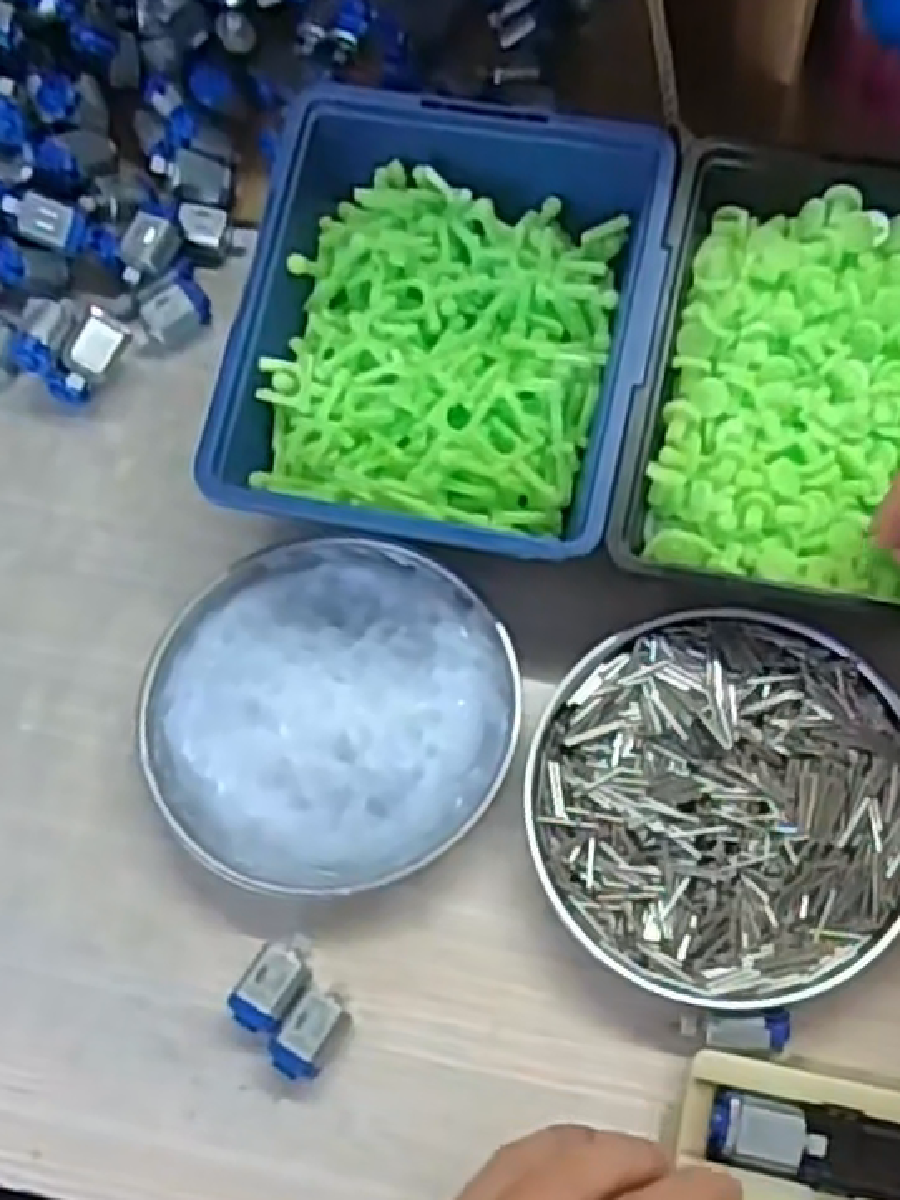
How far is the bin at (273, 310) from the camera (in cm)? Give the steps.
Edge pixels: (475, 107), (396, 540)
Actual size ≈ 16.3 cm
Size in pixels = √((475 - 396)² + (540 - 107)²) = 440 px
Focal length ≈ 1140 px
Depth = focal length × actual size / size in pixels = 1140 × 16.3 / 440 = 42.2 cm
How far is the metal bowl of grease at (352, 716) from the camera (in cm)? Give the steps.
Edge pixels: (135, 716), (520, 716)
Actual size ≈ 13.8 cm
Size in pixels = 520 - 135 = 385 px
Depth = focal length × actual size / size in pixels = 1140 × 13.8 / 385 = 40.9 cm
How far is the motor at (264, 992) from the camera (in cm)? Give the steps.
Edge pixels: (302, 939), (241, 1027)
Actual size ≈ 3.6 cm
Size in pixels = √((302 - 241)² + (1027 - 939)²) = 107 px
Depth = focal length × actual size / size in pixels = 1140 × 3.6 / 107 = 38.4 cm
